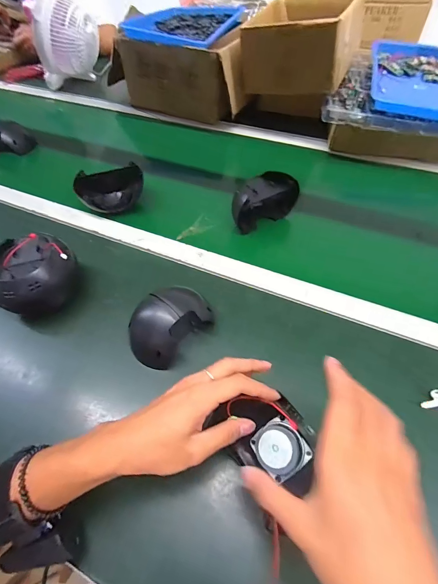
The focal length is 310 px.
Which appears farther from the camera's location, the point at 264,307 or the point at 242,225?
the point at 242,225

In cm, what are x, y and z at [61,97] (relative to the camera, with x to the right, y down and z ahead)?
(-51.9, -64.0, 95.8)

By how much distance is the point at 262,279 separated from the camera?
0.517 m

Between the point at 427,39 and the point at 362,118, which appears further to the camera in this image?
the point at 427,39

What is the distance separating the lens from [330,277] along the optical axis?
105.7 centimetres

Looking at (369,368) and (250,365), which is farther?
(369,368)

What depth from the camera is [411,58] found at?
78.6 cm

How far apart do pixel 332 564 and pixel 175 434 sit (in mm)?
140

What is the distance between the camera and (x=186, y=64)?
704 millimetres

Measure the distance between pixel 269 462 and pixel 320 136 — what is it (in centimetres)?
86.2

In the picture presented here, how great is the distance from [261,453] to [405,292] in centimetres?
81.8

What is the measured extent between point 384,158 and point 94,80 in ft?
3.135

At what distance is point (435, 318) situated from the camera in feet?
3.046

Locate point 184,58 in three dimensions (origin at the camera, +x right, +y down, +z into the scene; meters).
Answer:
(-0.083, -0.554, 0.698)

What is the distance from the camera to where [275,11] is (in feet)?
2.602

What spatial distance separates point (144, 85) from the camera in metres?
0.851

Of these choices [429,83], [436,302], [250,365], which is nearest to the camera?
[250,365]

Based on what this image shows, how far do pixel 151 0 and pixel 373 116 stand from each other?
1844 mm

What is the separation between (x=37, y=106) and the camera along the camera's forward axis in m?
1.555

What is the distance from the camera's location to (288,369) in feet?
1.597

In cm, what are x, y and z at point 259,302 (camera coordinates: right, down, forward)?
(6.2, 1.5, 49.3)

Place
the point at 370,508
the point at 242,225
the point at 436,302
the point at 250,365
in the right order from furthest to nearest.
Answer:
the point at 436,302 → the point at 242,225 → the point at 250,365 → the point at 370,508

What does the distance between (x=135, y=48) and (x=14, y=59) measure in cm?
62.6
